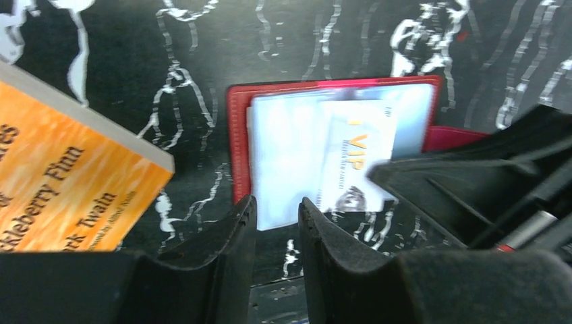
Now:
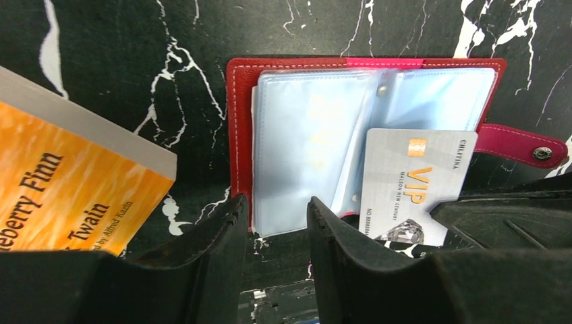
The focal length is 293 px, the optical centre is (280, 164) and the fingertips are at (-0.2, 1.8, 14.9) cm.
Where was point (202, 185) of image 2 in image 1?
[192, 184]
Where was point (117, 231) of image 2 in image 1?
[120, 219]
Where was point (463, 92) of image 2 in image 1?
[412, 103]
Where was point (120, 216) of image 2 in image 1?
[124, 205]
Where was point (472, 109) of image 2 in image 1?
[421, 116]
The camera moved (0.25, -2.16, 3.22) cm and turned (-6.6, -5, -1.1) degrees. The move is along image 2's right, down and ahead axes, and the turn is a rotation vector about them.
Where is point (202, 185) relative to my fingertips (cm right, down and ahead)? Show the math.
Same point in image 1: (192, 184)
Lens distortion: small
With the camera's turn undone = (192, 184) rotated by (6.6, 5, 1.1) degrees = (219, 149)
Disparity in y = 149 - 185 = -36 px
Pixels from centre = 149 - 164 = -15 px
Depth = (focal length * move down - pixels from centre * move ahead) / disparity = (293 * (-2.16) - (-15) * 3.22) / (-36) = (-632.88 - (-48.3)) / (-36) = -584.58 / (-36) = 16.2 cm
Right of the camera = (x - centre x) * depth / focal length = (202 - 280) * 16.2 / 293 = -4.3 cm
Down from the camera = (y - centre y) * depth / focal length = (185 - 164) * 16.2 / 293 = 1.2 cm
Offset = (right, down, depth) - fingertips = (-4.3, 1.2, 16.2) - (-0.2, 1.8, 14.9) = (-4.1, -0.6, 1.3) cm
Would closing now pinch that exact spot? maybe
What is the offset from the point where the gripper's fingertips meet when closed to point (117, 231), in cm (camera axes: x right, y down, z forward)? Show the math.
Same point in image 1: (120, 219)
Lens distortion: small
With the camera's turn undone = (120, 219) rotated by (6.6, 5, 1.1) degrees = (153, 180)
Disparity in y = 180 - 231 = -51 px
Pixels from centre = 180 - 164 = 16 px
Depth = (focal length * move down - pixels from centre * move ahead) / disparity = (293 * (-2.16) - 16 * 3.22) / (-51) = (-632.88 - 51.52) / (-51) = -684.4 / (-51) = 13.4 cm
Right of the camera = (x - centre x) * depth / focal length = (117 - 280) * 13.4 / 293 = -7.5 cm
Down from the camera = (y - centre y) * depth / focal length = (231 - 164) * 13.4 / 293 = 3.1 cm
Offset = (right, down, depth) - fingertips = (-7.5, 3.1, 13.4) - (-0.2, 1.8, 14.9) = (-7.3, 1.3, -1.5) cm
Would closing now pinch that exact spot? no
